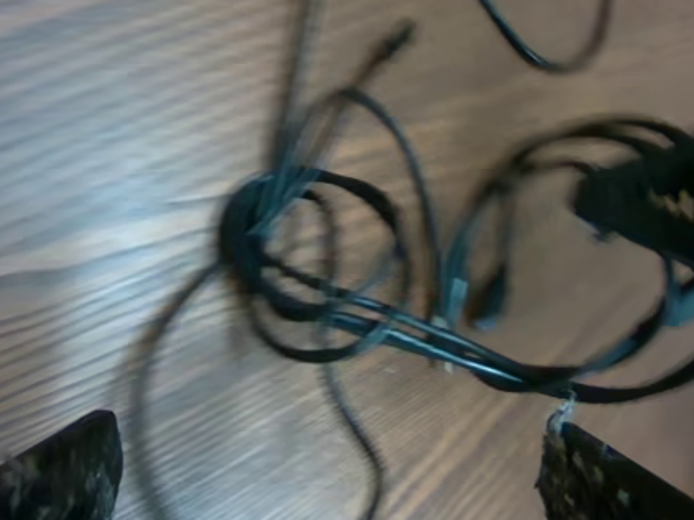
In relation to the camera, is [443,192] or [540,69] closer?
[443,192]

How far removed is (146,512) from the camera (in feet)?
0.692

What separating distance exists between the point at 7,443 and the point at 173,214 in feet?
0.340

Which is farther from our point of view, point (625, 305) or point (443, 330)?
point (625, 305)

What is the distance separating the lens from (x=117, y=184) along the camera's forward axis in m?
0.211

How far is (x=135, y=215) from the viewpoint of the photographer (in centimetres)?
21.4

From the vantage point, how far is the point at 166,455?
21.6 centimetres

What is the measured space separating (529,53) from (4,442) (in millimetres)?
342

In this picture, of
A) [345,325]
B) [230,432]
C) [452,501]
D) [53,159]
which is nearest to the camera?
[53,159]

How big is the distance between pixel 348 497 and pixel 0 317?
0.171m

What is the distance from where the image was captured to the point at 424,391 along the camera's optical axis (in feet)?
0.928

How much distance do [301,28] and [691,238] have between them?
189 mm

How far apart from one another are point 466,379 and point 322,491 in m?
0.101

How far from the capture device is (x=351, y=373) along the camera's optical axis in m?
0.261

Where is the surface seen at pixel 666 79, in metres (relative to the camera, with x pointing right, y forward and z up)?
(0.250, 0.415, 0.141)

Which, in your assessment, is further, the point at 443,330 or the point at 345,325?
the point at 443,330

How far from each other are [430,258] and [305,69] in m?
0.116

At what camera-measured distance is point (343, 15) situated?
268 millimetres

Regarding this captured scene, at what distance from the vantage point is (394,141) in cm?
28.0

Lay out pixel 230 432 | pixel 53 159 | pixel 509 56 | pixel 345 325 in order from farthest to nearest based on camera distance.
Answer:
1. pixel 509 56
2. pixel 345 325
3. pixel 230 432
4. pixel 53 159

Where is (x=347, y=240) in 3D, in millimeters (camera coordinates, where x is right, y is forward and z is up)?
(0, 263, 10)

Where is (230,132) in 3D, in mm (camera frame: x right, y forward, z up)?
(-52, 235, 57)

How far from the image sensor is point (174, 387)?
0.717 feet
